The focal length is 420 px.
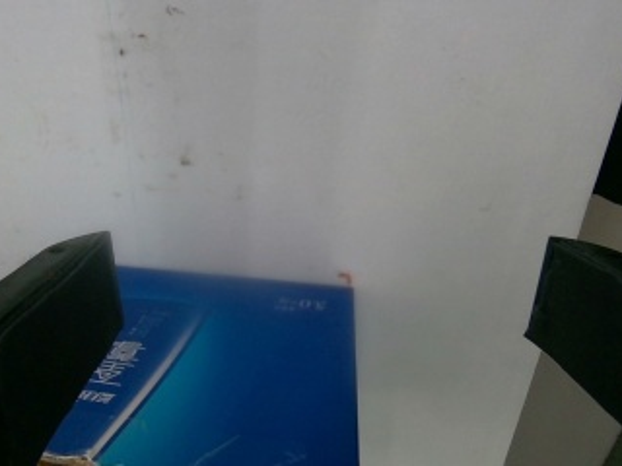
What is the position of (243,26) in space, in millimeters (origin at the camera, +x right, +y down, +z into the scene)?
(-39, -121, 243)

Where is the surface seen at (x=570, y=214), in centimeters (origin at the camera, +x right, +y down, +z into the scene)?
(16.3, -1.2, 27.7)

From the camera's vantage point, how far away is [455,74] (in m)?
0.248

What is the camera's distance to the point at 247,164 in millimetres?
275

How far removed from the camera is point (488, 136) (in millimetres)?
261

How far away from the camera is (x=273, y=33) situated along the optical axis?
0.800 feet

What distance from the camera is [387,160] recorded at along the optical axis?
26.9 centimetres

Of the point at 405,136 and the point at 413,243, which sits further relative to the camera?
the point at 413,243

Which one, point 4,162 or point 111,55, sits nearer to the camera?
point 111,55

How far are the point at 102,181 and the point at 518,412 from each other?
0.361 metres

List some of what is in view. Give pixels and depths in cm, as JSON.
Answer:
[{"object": "blue box", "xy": [241, 389], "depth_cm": 20.3}]

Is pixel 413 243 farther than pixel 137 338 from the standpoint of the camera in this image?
Yes

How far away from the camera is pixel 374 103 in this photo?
10.09 inches

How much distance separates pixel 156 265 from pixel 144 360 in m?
0.106

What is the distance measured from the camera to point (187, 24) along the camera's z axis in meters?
0.244

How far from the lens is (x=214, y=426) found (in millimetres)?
181

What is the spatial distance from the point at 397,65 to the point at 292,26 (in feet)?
0.212

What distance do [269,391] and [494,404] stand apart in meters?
0.221
